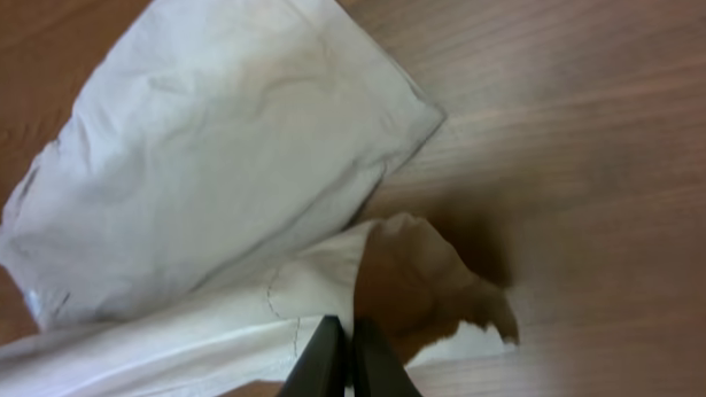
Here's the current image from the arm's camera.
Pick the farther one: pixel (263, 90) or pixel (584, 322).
pixel (263, 90)
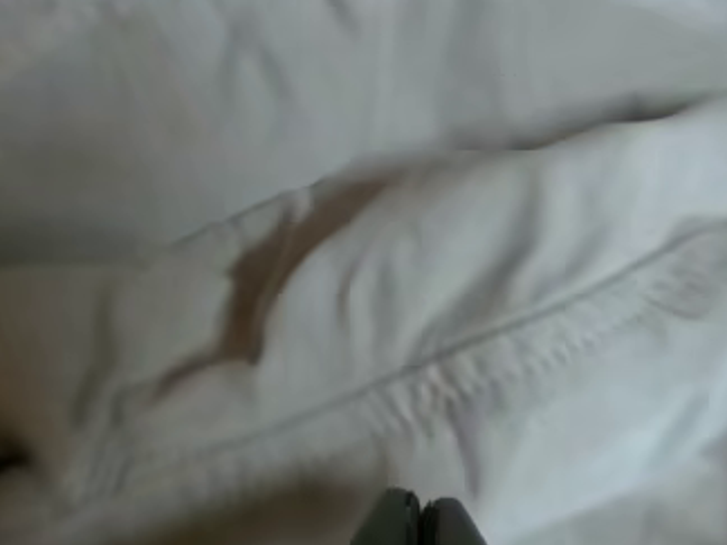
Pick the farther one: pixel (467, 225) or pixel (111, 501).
pixel (467, 225)
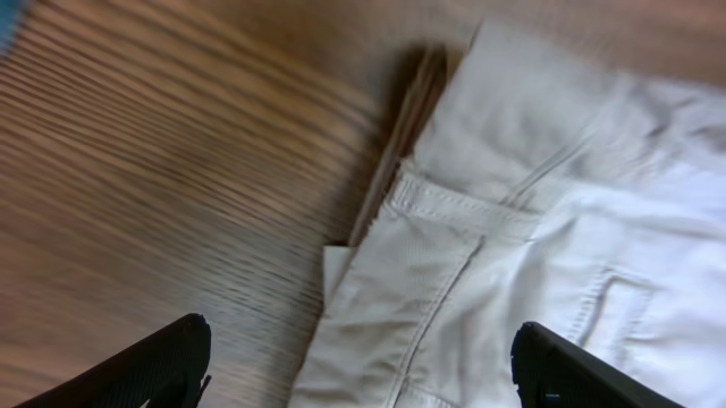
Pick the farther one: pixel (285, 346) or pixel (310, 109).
pixel (285, 346)
